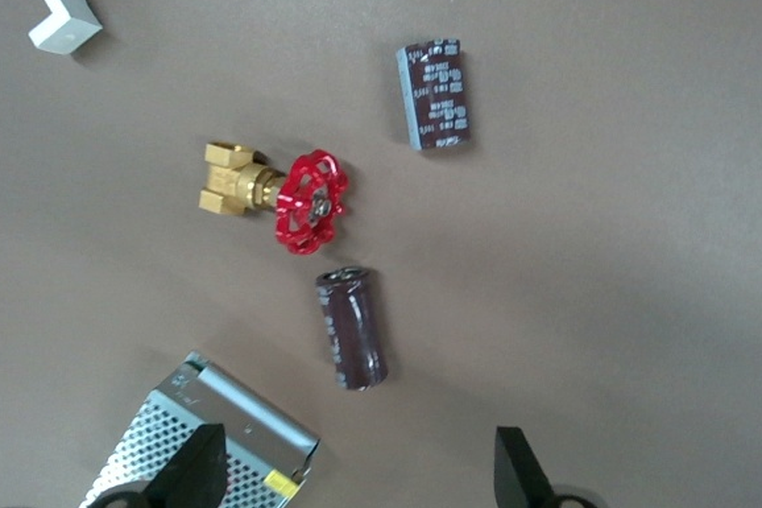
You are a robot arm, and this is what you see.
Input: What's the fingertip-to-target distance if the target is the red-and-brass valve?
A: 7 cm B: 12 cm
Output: B
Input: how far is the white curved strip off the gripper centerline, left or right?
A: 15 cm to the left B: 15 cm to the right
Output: A
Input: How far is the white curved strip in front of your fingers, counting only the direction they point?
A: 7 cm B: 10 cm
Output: B
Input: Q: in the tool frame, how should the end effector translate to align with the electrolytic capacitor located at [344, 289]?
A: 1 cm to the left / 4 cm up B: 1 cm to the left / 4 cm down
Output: A
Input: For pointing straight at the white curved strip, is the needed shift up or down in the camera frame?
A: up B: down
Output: A
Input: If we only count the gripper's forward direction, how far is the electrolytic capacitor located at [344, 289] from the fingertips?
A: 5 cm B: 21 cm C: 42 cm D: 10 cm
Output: D
